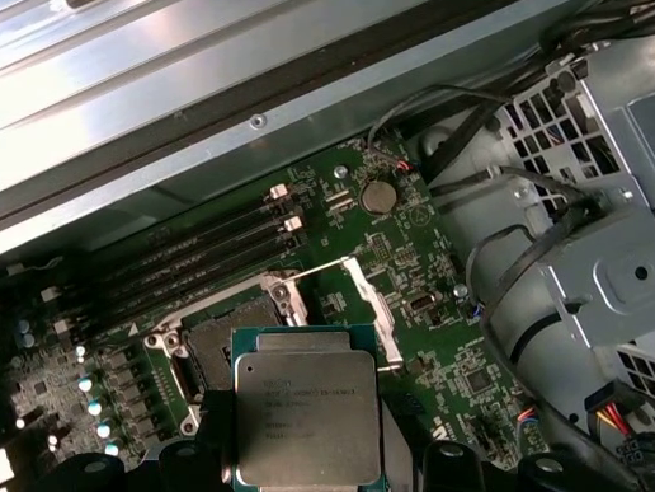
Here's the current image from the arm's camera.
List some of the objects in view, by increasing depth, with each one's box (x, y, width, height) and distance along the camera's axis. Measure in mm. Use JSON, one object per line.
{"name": "metal CPU socket", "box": [235, 332, 146, 160], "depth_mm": 145}
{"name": "black cable", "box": [482, 202, 110, 120], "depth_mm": 234}
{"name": "black cable", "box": [430, 167, 156, 35], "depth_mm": 257}
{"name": "black cable", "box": [367, 84, 142, 75], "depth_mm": 267}
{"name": "black cable", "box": [421, 56, 132, 127], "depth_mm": 269}
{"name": "black cable", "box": [586, 412, 14, 32], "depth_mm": 271}
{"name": "black cable", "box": [480, 319, 158, 168], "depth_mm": 284}
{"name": "green computer motherboard", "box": [3, 139, 540, 328], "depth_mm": 297}

